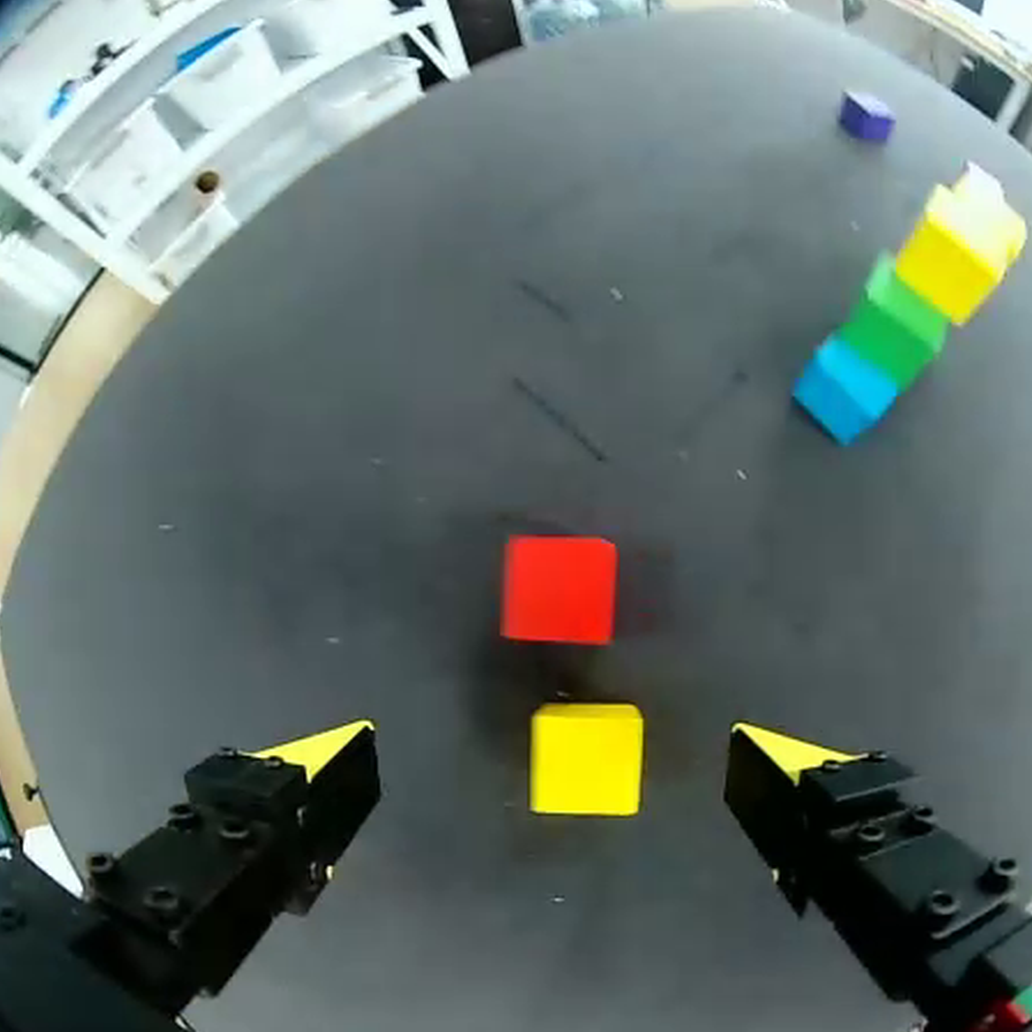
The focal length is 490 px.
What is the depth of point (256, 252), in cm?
22.9
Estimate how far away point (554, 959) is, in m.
0.142
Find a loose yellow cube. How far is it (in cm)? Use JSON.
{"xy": [586, 759], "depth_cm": 13.0}
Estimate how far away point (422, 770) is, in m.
0.163
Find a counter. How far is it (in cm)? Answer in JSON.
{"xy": [367, 337], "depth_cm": 19.9}
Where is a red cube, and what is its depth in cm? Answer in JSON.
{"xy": [558, 588], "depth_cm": 13.9}
